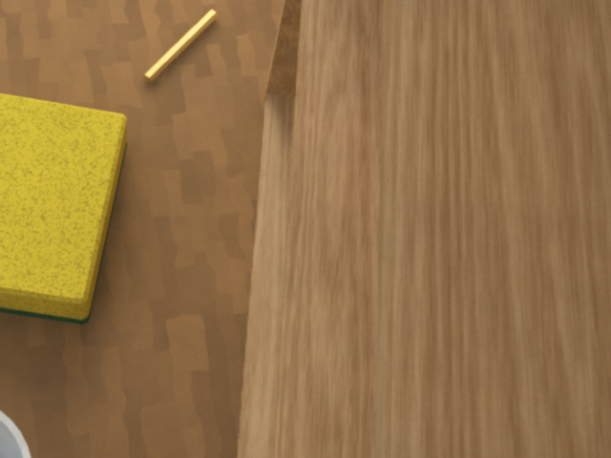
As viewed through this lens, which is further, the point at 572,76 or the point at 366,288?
the point at 366,288

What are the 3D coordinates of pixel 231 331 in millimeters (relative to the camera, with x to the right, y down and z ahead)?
(-40, 55, 556)

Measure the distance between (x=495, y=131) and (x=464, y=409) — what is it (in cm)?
5.9

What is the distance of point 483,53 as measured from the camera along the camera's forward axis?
0.216 meters

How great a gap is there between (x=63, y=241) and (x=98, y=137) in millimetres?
65

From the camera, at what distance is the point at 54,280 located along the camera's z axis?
0.521 meters

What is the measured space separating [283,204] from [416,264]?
1.304 feet

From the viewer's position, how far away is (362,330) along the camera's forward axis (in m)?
0.372

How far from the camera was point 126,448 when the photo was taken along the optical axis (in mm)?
520

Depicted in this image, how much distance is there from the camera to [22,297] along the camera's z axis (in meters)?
0.519

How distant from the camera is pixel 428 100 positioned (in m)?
0.208

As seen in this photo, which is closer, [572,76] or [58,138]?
[572,76]

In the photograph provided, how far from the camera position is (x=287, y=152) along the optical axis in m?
0.603

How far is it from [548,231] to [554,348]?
2.4 cm

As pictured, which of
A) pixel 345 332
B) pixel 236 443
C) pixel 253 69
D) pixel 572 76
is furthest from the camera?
pixel 253 69

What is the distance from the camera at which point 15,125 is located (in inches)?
21.91

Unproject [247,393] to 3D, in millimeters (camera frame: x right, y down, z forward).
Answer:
(-30, 85, 535)

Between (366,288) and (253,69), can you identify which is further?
(253,69)

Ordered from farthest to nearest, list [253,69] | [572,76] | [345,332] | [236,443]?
[253,69]
[236,443]
[345,332]
[572,76]

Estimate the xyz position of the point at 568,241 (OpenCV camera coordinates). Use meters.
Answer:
(0.050, 0.002, 0.198)

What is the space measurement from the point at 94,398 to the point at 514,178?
371 mm

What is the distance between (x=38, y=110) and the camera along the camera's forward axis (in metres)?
0.563
